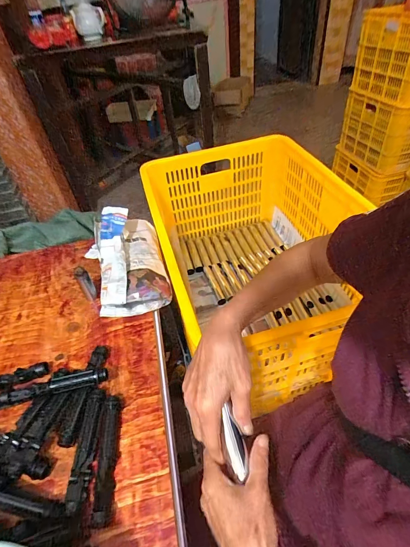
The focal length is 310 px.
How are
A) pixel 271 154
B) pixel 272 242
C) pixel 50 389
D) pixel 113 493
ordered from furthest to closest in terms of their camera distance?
pixel 272 242, pixel 271 154, pixel 50 389, pixel 113 493

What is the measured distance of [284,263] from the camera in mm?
405

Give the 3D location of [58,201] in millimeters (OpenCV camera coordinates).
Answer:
(-870, -427, 1815)

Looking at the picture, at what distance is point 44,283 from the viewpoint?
2.133 ft

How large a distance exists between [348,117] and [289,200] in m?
1.061

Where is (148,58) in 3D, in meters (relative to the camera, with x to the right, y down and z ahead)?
(-0.385, -1.454, 2.068)

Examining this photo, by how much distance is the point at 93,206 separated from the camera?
235.5 cm

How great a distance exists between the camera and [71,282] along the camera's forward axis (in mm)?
642

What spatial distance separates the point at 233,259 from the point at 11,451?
858mm

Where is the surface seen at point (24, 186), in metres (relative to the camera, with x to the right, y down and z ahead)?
(-0.972, -0.471, 1.647)

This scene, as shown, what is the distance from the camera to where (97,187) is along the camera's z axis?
2.307m

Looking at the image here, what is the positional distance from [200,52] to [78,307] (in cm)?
161.7

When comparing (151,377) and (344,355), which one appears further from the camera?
(151,377)

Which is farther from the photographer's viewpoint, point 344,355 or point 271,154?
point 271,154

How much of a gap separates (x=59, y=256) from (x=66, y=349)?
266 mm

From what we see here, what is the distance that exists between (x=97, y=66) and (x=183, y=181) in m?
1.555

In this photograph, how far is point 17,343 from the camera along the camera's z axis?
0.547m

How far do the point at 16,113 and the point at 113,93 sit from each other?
3.096 feet

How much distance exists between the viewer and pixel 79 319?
571mm

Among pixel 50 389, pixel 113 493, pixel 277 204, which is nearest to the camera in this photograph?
pixel 113 493

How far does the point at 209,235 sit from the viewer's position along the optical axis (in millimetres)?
1039

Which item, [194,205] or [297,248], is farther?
[194,205]

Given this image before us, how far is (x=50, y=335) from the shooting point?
1.814 ft
